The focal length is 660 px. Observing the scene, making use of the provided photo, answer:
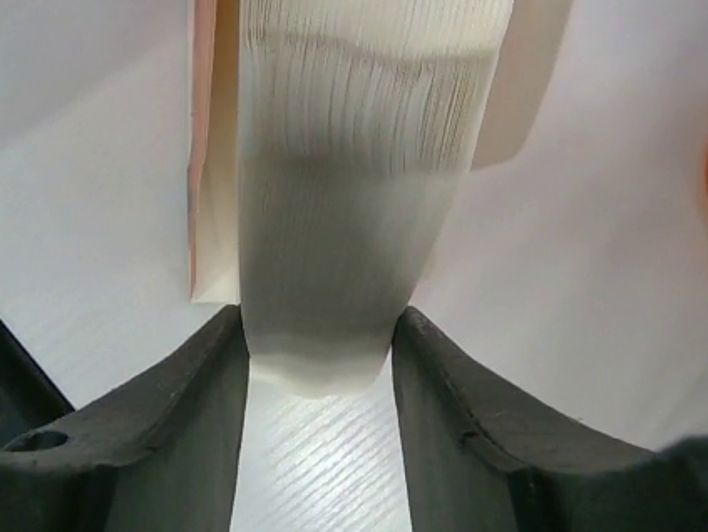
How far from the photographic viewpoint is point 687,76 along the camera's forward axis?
0.237 meters

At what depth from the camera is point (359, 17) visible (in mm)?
99

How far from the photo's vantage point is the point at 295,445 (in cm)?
21.0

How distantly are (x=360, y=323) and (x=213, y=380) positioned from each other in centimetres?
4.1

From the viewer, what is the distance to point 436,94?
10.5 centimetres

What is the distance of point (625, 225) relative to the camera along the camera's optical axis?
0.233 metres

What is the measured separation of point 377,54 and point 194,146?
110 millimetres

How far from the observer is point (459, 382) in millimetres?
98

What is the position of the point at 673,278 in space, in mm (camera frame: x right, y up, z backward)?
(114, -4, -238)

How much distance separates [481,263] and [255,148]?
0.420 feet

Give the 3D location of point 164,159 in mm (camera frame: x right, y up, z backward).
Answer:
(-58, 33, -198)

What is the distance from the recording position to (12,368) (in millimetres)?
190

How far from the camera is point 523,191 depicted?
0.736 ft

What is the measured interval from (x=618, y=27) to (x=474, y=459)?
0.206m

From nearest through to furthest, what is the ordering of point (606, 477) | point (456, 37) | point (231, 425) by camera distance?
point (606, 477) → point (456, 37) → point (231, 425)

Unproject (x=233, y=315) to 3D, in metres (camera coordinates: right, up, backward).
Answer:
(-0.025, -0.010, -0.137)

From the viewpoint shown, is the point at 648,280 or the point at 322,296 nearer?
the point at 322,296

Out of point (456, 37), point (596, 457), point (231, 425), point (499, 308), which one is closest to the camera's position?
point (596, 457)

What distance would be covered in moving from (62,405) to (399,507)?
0.368ft

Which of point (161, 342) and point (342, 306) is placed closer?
point (342, 306)

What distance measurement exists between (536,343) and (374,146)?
14.0 cm

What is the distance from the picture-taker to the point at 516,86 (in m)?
0.222
